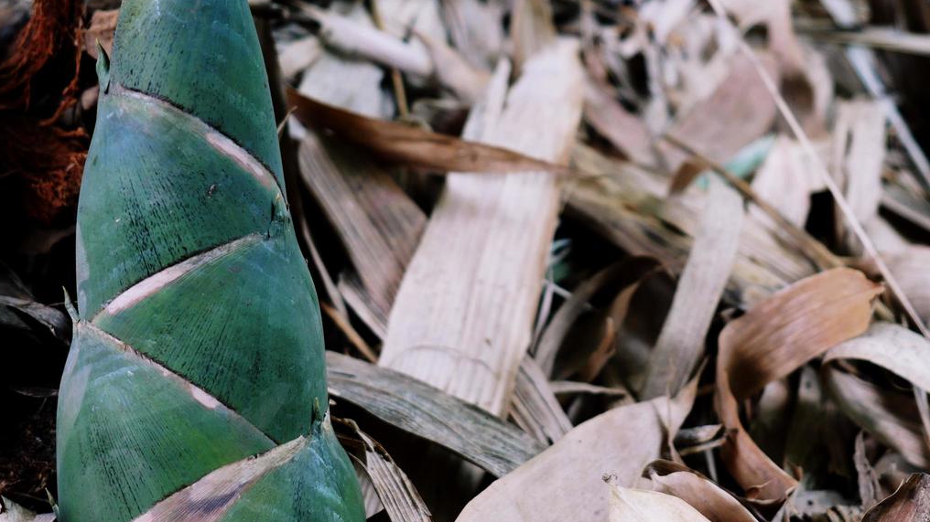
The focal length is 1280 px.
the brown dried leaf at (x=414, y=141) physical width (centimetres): 1.1
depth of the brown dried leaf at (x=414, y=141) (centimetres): 34.7
